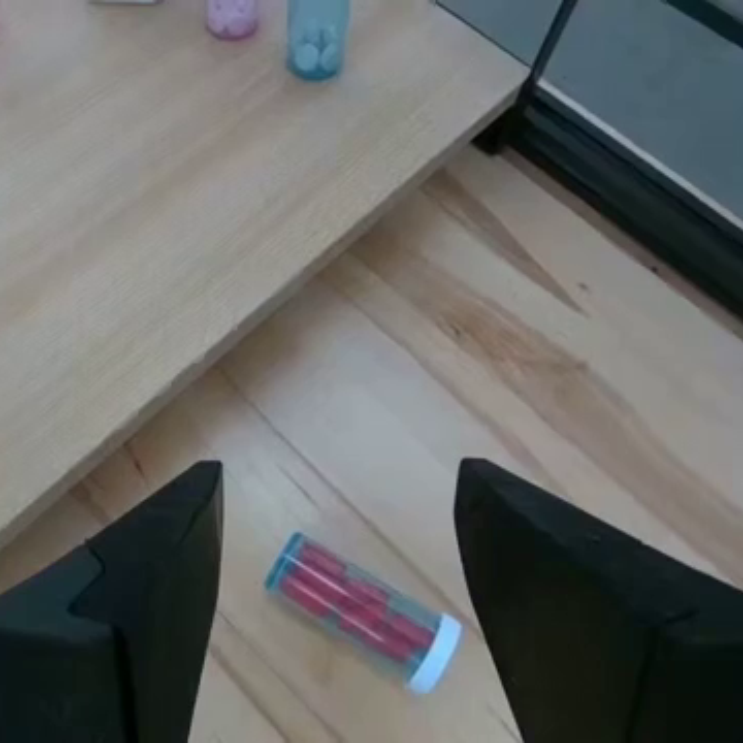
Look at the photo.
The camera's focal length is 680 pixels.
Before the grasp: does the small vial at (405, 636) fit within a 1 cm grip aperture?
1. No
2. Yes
1

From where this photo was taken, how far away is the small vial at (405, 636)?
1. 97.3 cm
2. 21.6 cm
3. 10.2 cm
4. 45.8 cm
2

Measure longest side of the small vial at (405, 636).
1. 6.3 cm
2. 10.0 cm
1

